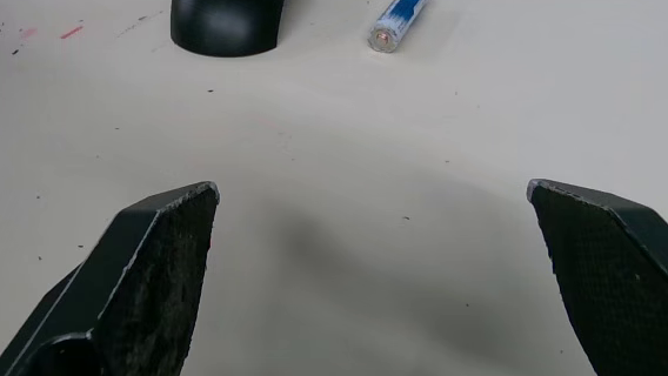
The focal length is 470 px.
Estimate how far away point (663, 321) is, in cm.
6.2
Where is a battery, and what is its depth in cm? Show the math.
Location: (391, 28)
Edge pixels: (388, 7), (411, 23)
Apparent size = sqrt((411 - 388)^2 + (23 - 7)^2) = 28 px
Actual size: about 1.2 cm
Distance = focal length * actual size / apparent size = 470 * 1.2 / 28 = 20.1 cm
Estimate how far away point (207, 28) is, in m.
0.191
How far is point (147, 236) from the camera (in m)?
0.068
